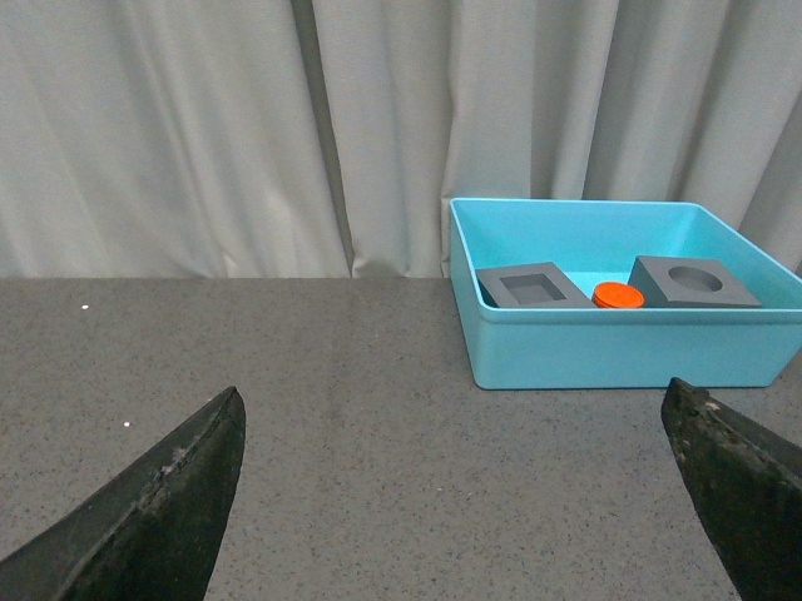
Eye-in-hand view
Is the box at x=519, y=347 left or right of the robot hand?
For the box at x=519, y=347, it's right.
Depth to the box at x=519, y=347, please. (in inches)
It's about 17.6 inches away.
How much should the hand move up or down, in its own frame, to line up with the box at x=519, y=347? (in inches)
Move 7.3 inches down.
